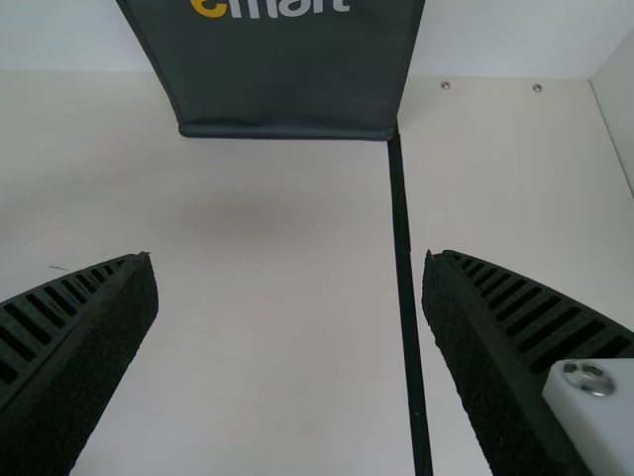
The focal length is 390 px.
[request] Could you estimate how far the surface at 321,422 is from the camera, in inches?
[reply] around 15.2 inches
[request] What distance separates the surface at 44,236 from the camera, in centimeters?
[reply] around 47.0 centimeters
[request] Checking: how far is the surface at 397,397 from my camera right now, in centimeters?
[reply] around 39.8 centimeters
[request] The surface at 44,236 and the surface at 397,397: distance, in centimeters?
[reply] around 45.3 centimeters
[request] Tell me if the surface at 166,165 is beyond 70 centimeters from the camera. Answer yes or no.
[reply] no
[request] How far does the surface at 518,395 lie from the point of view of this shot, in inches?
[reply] around 2.6 inches
